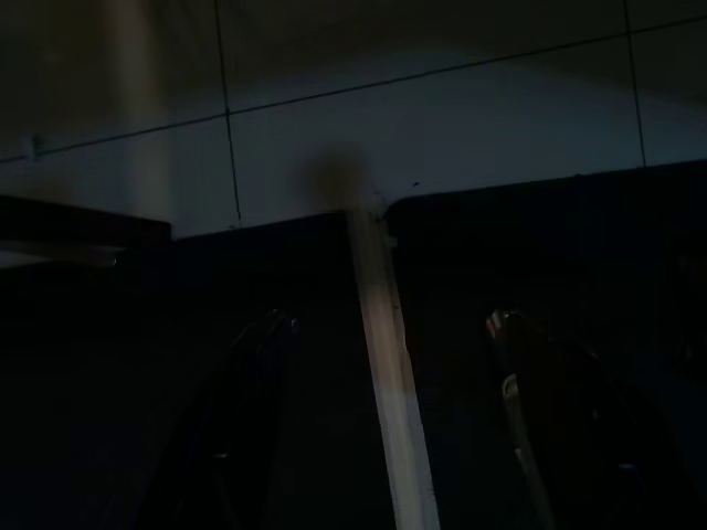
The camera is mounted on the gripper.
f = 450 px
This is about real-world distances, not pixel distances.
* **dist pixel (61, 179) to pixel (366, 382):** 64.8 centimetres.
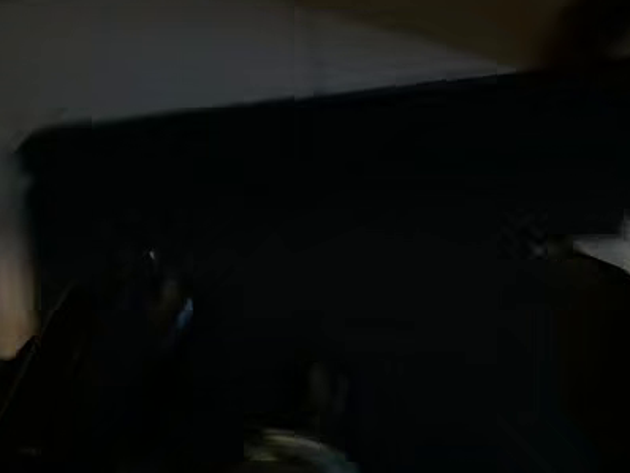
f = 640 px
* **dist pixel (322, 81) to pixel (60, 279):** 36.2 centimetres.
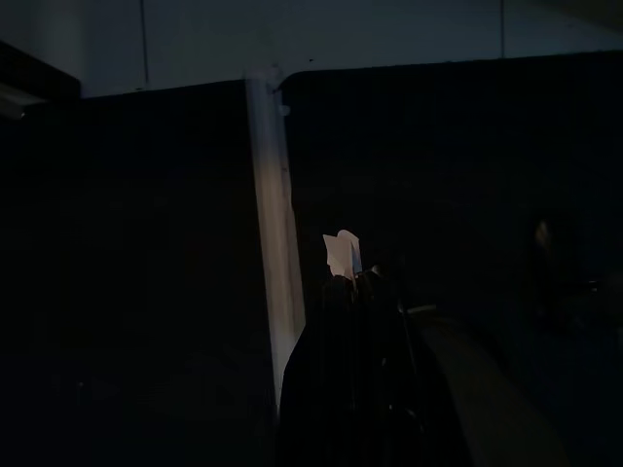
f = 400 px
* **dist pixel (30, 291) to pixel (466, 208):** 77.0 centimetres.
